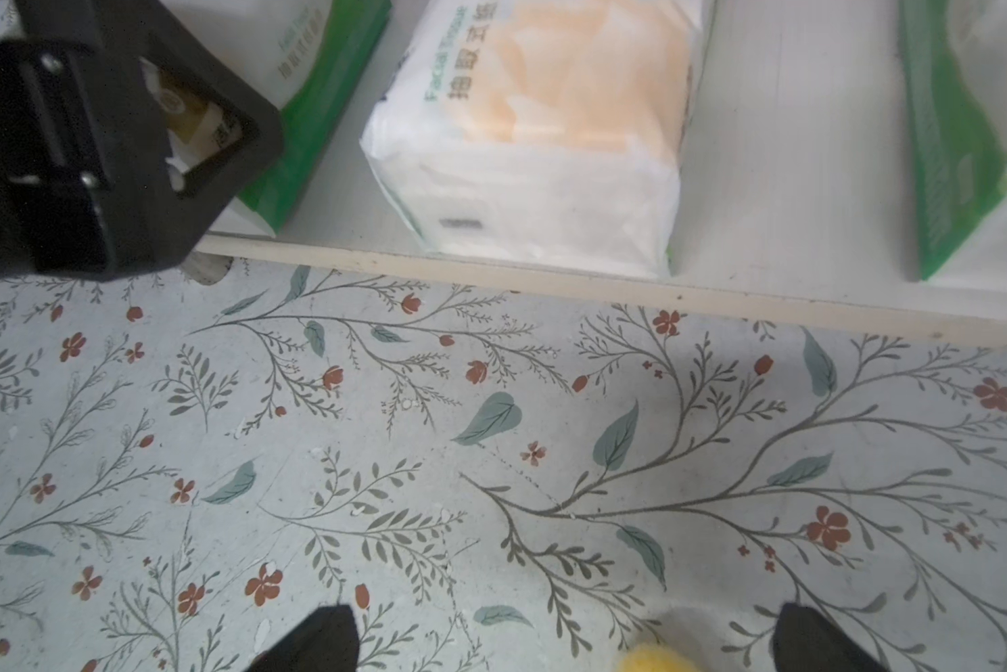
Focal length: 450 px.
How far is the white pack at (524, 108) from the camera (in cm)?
12.0
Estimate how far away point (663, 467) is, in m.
0.20
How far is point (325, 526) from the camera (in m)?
0.21
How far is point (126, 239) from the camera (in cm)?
11.4
